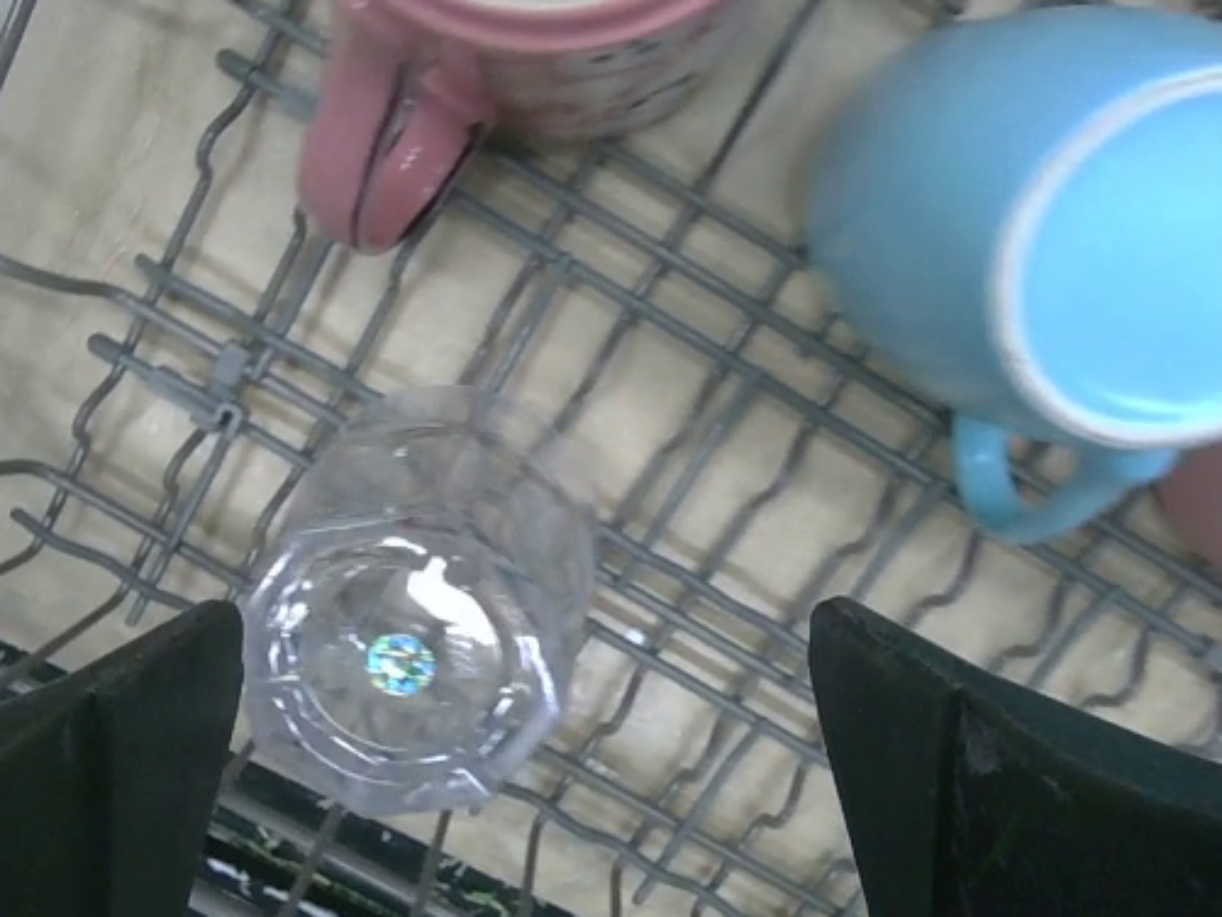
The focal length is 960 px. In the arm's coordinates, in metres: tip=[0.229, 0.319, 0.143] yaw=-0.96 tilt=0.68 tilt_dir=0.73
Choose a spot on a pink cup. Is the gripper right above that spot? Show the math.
Pink cup: at (545, 30)
Where the gripper would land: (546, 552)
Error right in the image ~ 0.003 m
Error up in the image ~ 0.087 m
Image right, in the arm's axes = (cos(yaw), sin(yaw)) = (cos(-0.96), sin(-0.96)) = (0.574, -0.819)
Image up, in the arm's axes = (-sin(yaw), cos(yaw)) = (0.819, 0.574)
Move = error right * image right + error up * image up = 0.003 * (0.574, -0.819) + 0.087 * (0.819, 0.574) = (0.073, 0.047) m
Goal = tip + move = (0.229, 0.319) + (0.073, 0.047) = (0.302, 0.366) m
Length of the move = sqrt(0.073**2 + 0.047**2) = 0.087 m
Lined up (within 0.02 m)? 0.087 >= 0.02, so no
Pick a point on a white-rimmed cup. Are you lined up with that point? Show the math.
White-rimmed cup: at (1054, 201)
Where the gripper would land: (546, 552)
Error right in the image ~ 0.078 m
Error up in the image ~ 0.064 m
Image right, in the arm's axes = (cos(yaw), sin(yaw)) = (cos(-0.96), sin(-0.96)) = (0.574, -0.819)
Image up, in the arm's axes = (-sin(yaw), cos(yaw)) = (0.819, 0.574)
Move = error right * image right + error up * image up = 0.078 * (0.574, -0.819) + 0.064 * (0.819, 0.574) = (0.097, -0.027) m
Goal = tip + move = (0.229, 0.319) + (0.097, -0.027) = (0.326, 0.292) m
Length of the move = sqrt(0.097**2 + (-0.027)**2) = 0.101 m
Lined up (within 0.02 m)? 0.101 >= 0.02, so no
